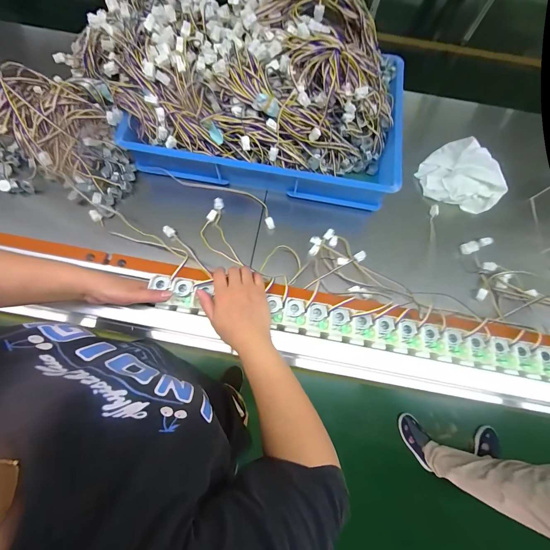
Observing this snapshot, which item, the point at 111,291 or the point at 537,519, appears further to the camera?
the point at 537,519

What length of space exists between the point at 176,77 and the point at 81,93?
213mm

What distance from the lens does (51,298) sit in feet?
1.15

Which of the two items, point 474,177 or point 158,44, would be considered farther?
point 474,177

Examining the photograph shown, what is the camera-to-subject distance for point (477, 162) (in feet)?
2.06

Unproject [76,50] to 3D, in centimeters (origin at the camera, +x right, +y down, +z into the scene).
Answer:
(-50.9, -57.5, 67.7)

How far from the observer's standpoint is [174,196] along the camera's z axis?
2.244 feet

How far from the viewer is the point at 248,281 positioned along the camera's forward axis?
38.3 centimetres

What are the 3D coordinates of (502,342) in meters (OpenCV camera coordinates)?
(0.346, 0.103, 0.402)

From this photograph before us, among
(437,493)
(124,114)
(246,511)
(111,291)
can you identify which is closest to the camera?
(246,511)

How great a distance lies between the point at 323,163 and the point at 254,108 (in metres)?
0.18

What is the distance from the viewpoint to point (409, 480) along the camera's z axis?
1334mm

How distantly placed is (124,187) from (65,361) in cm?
46.9

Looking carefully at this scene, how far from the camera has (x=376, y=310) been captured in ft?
1.30

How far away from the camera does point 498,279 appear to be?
578mm

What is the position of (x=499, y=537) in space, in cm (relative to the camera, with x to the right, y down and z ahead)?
(92.8, 108.8, 109.1)

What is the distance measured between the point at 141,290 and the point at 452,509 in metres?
1.66

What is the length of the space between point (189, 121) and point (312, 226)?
14.51 inches

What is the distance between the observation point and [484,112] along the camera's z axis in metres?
1.61

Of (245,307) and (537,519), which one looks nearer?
(245,307)

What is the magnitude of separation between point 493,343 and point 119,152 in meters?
0.84

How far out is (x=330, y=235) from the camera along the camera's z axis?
586 millimetres

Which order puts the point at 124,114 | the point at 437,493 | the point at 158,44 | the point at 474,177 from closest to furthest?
the point at 158,44
the point at 124,114
the point at 474,177
the point at 437,493
